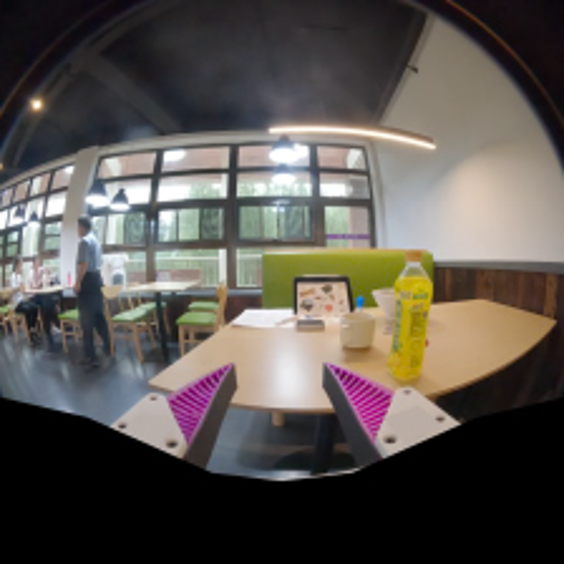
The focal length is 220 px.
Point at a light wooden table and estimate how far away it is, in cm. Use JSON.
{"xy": [278, 366], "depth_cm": 40.6}
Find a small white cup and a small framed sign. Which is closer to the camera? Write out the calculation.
Small white cup: at (358, 328), depth ≈ 46.4 cm
Small framed sign: at (323, 298), depth ≈ 90.2 cm
Comparison: 46.4 < 90.2
Closer to the camera: small white cup
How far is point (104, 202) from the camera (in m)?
1.984
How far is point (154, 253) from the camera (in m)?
3.100
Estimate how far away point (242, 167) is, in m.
3.162
